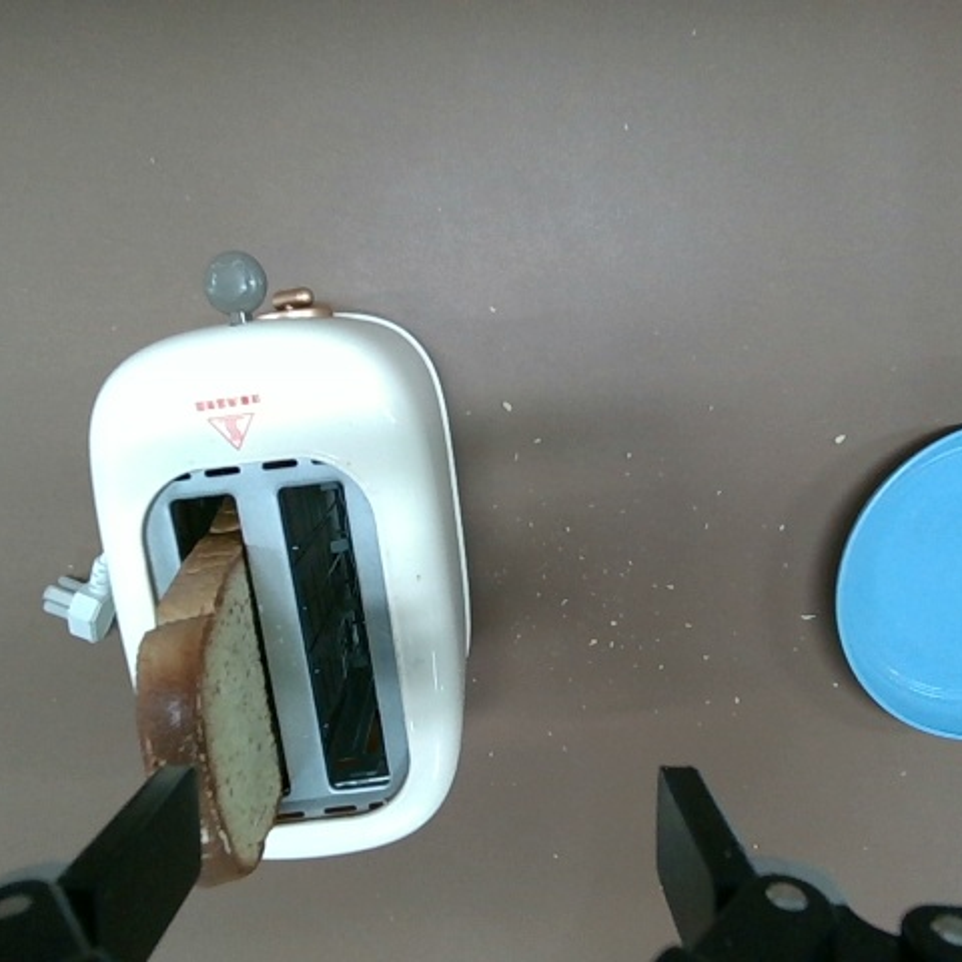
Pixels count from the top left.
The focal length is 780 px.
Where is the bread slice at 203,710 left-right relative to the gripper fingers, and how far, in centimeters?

left by 7 cm

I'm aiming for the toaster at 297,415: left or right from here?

left

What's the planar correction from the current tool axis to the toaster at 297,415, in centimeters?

left by 6 cm, up by 8 cm

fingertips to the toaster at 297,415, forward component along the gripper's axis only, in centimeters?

13 cm

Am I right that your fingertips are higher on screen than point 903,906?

yes

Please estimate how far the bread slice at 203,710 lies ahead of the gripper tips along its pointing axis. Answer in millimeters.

71 mm

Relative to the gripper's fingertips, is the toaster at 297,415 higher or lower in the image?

higher

